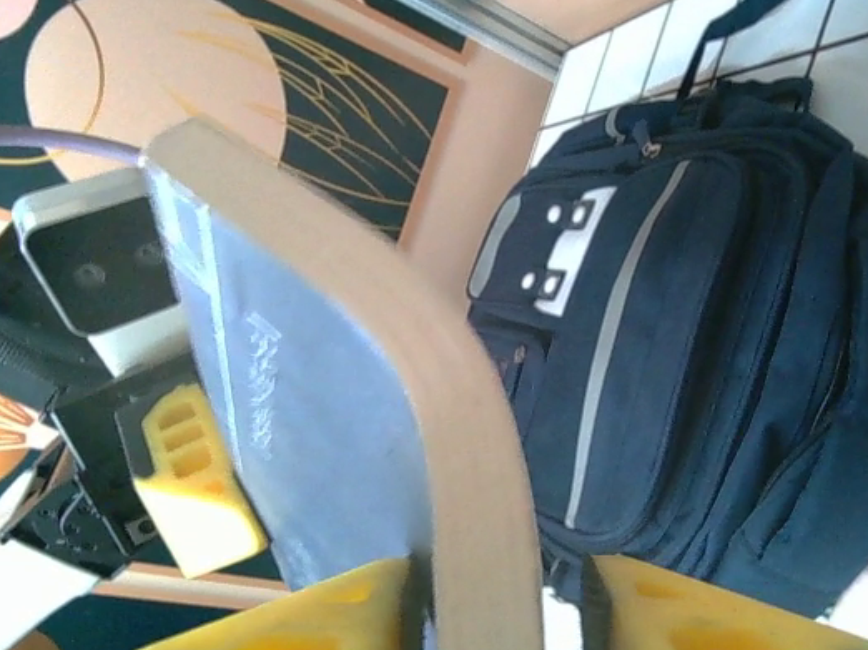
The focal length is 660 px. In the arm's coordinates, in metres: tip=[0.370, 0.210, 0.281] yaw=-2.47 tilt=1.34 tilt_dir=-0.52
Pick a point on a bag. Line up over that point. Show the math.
Bag: at (707, 288)
Going straight down, the gripper lands: right of the image
Error right in the image ~ -0.069 m
Error up in the image ~ 0.199 m
Image right, in the arm's axes = (cos(yaw), sin(yaw)) = (cos(-2.47), sin(-2.47)) = (-0.783, -0.622)
Image up, in the arm's axes = (-sin(yaw), cos(yaw)) = (0.622, -0.783)
Move = error right * image right + error up * image up = -0.069 * (-0.783, -0.622) + 0.199 * (0.622, -0.783) = (0.178, -0.113) m
Goal = tip + move = (0.370, 0.210) + (0.178, -0.113) = (0.548, 0.097) m
Length of the move = sqrt(0.178**2 + (-0.113)**2) = 0.211 m
Lined up before the move (within 0.02 m)? 0.211 >= 0.02, so no
